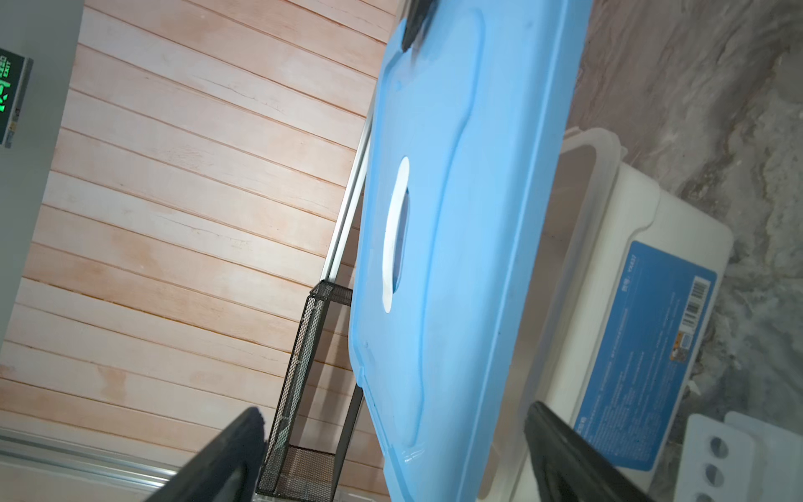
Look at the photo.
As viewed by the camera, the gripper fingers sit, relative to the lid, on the left.
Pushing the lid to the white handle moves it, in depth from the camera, farther
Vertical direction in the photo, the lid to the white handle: down.
